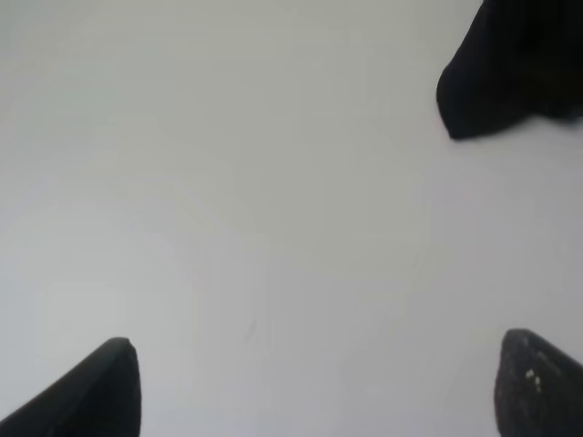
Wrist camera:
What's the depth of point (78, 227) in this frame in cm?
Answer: 43.8 centimeters
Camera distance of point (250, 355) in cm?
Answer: 39.5 centimeters
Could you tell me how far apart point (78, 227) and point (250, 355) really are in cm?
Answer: 17.1 centimeters
